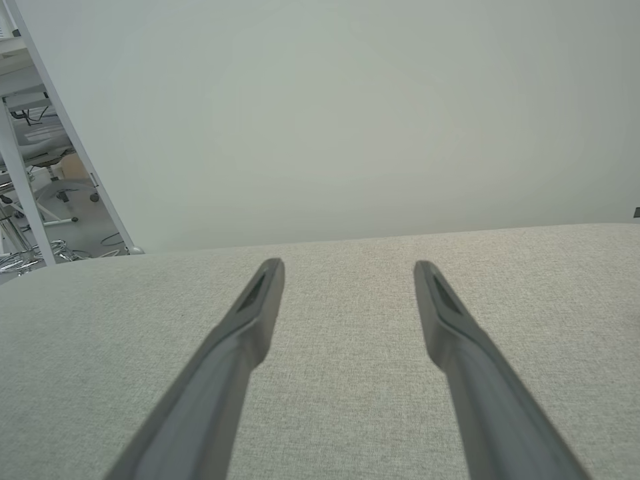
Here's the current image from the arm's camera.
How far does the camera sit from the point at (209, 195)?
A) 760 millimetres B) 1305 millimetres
A
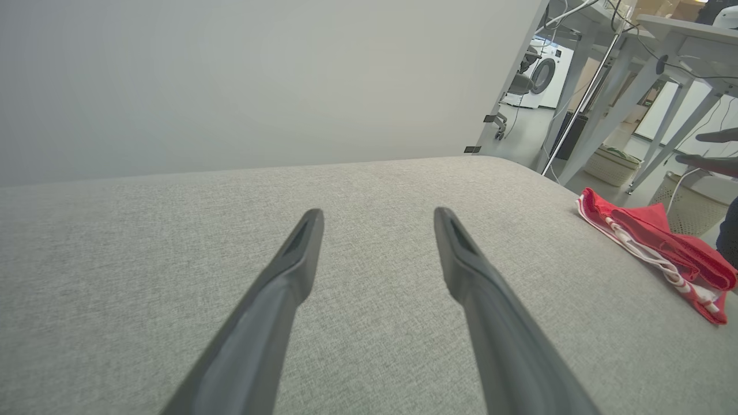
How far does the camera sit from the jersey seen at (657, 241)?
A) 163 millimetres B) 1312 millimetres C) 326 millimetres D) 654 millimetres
C
